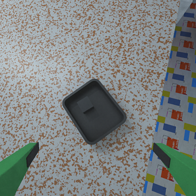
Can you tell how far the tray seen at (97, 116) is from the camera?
About 33.4 centimetres from the camera.
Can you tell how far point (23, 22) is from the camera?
About 42.9 centimetres from the camera.
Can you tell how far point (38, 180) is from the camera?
About 30.1 centimetres from the camera.
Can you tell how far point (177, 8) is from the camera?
About 41.3 centimetres from the camera.
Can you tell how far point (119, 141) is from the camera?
About 32.0 centimetres from the camera.
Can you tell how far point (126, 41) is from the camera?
About 39.1 centimetres from the camera.
